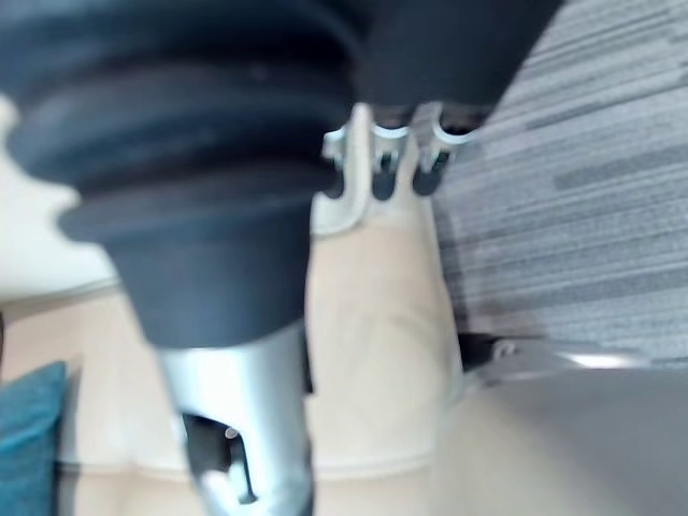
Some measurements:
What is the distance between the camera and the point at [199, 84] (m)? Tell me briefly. In camera coordinates, the point at [199, 84] has a depth of 0.040 m.
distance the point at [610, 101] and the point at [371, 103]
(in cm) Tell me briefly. The point at [610, 101] and the point at [371, 103] are 67.1 cm apart.
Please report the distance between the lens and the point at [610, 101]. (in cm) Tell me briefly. The range from the camera to the point at [610, 101] is 52.2 cm.
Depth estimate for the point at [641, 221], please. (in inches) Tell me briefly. Measured from the camera, the point at [641, 221] is 18.4 in away.
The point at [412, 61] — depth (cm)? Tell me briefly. Seen from the camera, the point at [412, 61] lies at a depth of 6.2 cm.
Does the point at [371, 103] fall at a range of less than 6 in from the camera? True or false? True
